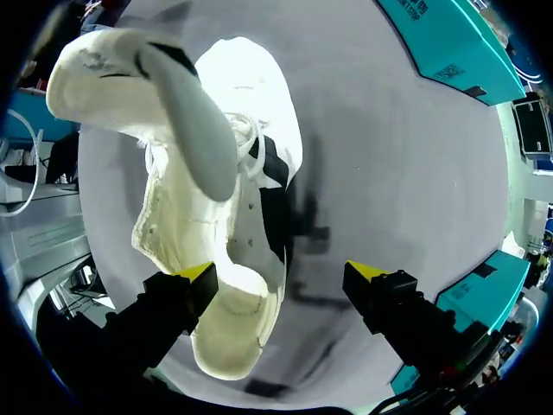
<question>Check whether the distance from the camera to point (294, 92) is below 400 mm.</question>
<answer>Yes.</answer>
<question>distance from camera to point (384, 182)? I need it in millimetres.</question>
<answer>~182 mm.</answer>
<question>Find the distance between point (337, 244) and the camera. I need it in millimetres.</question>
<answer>~188 mm.</answer>
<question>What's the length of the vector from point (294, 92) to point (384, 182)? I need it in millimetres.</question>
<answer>~141 mm.</answer>
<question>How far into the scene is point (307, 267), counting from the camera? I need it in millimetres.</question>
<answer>~191 mm.</answer>
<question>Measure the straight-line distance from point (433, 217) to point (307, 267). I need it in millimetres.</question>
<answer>~186 mm.</answer>
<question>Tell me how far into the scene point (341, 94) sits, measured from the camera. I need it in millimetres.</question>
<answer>~172 mm.</answer>
